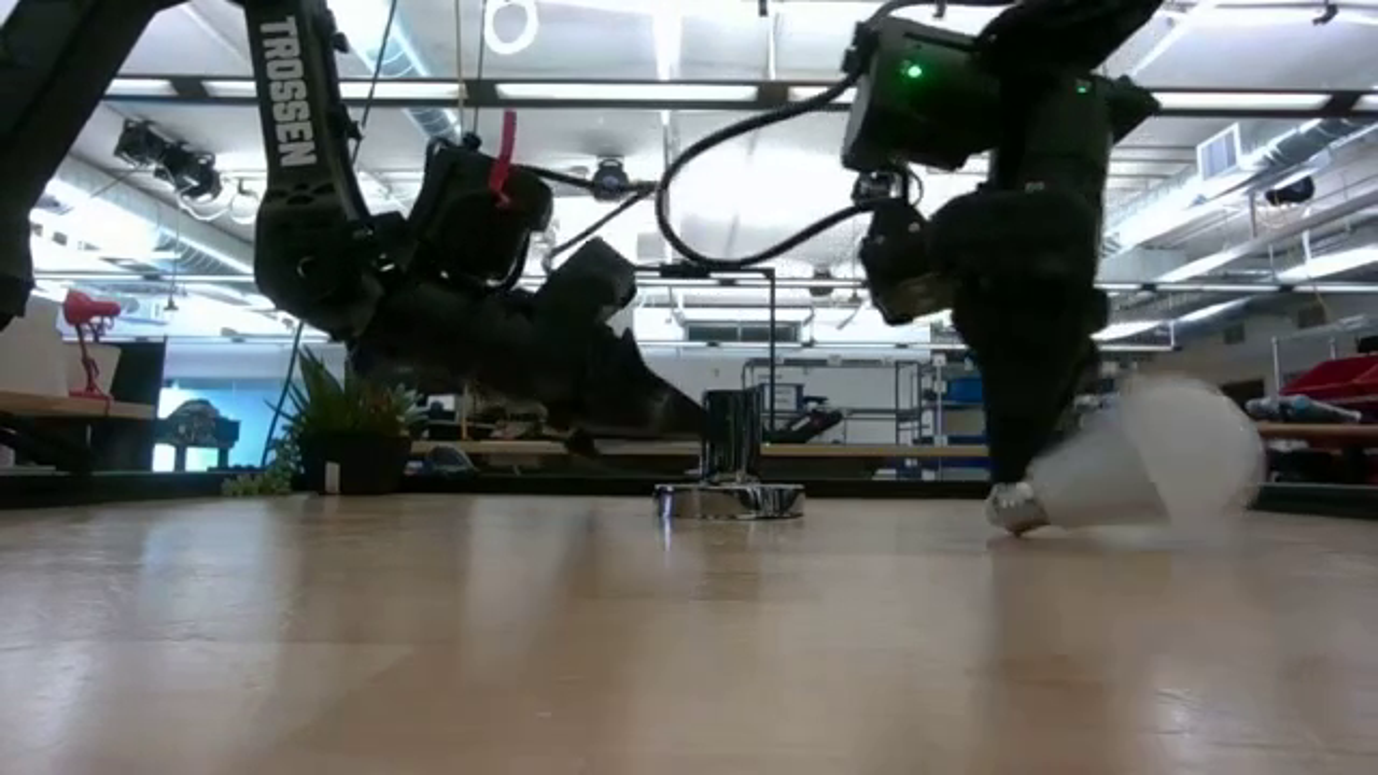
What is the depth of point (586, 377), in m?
0.385
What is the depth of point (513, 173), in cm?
41.8
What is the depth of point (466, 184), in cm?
41.3
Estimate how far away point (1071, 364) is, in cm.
30.7
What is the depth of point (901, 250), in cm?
34.5
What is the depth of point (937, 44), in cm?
36.2
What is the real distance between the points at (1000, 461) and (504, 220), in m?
0.301
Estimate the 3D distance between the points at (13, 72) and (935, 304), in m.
0.520
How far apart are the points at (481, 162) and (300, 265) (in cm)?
11.6
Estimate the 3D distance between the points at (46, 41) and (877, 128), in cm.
45.4
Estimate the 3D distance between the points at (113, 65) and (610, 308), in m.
0.330
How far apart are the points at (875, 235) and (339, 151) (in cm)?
32.5
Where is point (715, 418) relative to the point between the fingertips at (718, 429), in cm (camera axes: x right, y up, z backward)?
-0.1, 0.7, 0.5
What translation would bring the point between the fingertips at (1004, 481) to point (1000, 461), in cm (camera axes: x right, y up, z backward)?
-0.5, 1.0, 0.7
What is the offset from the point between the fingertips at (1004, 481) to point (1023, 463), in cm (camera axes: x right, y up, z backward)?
0.3, 0.9, 1.2
